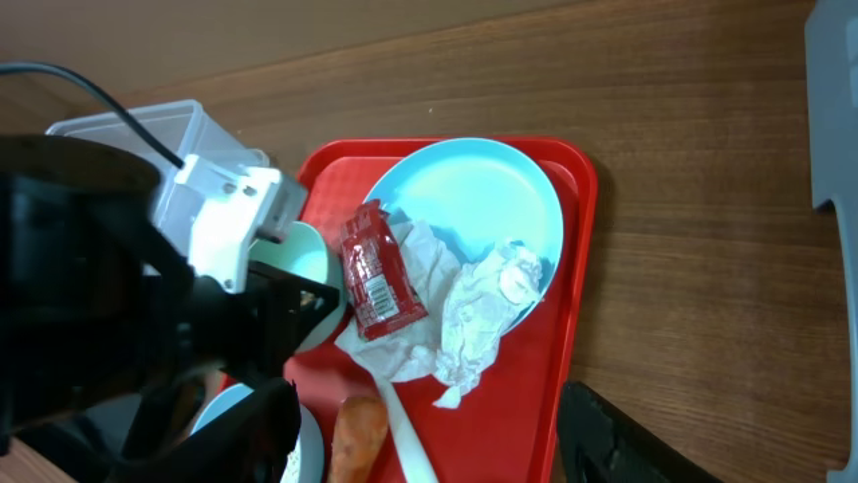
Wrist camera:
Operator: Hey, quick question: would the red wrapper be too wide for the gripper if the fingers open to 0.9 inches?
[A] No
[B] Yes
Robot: [B]
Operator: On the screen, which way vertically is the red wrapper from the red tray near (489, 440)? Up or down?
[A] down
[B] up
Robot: [B]
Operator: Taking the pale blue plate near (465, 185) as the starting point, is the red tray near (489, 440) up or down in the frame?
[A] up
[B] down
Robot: [B]
